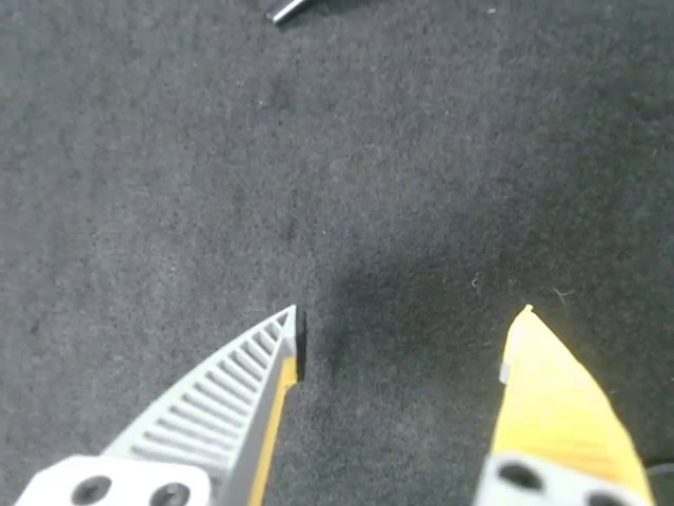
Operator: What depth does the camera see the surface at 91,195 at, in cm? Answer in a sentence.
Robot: The surface at 91,195 sits 14.2cm from the camera.
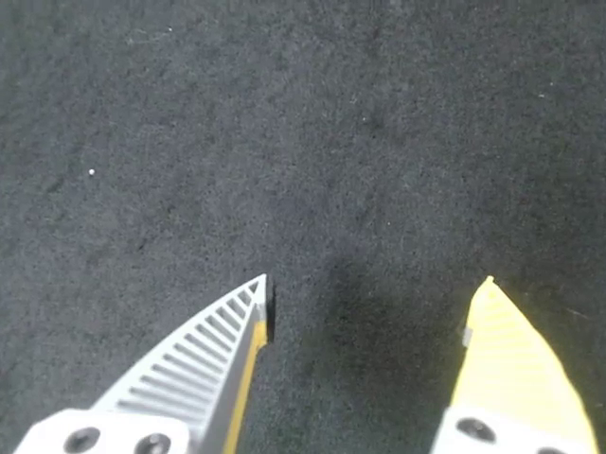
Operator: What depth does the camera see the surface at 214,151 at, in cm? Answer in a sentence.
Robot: The surface at 214,151 sits 16.6cm from the camera.
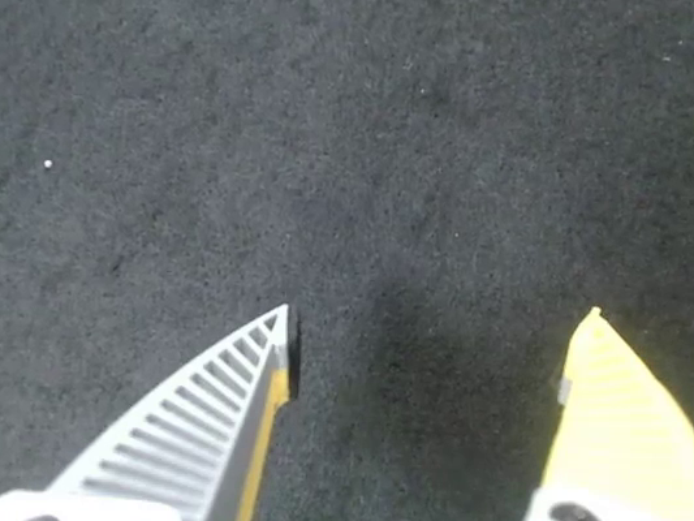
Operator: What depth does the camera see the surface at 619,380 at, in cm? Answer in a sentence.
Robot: The surface at 619,380 sits 11.5cm from the camera.
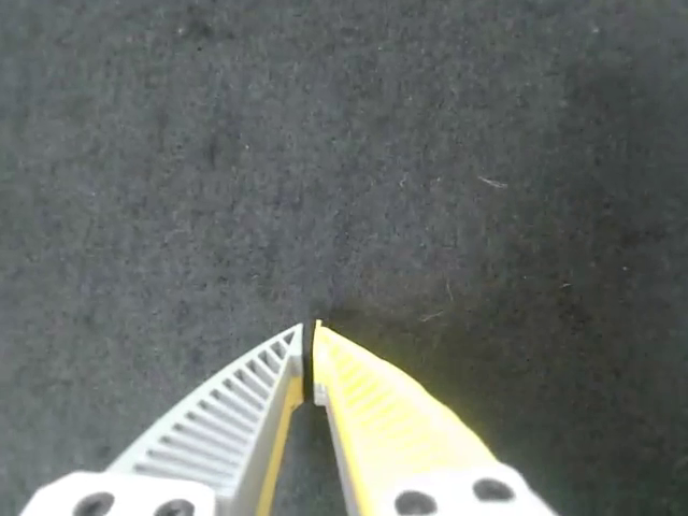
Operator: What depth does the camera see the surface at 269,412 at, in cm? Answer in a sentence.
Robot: The surface at 269,412 sits 9.4cm from the camera.
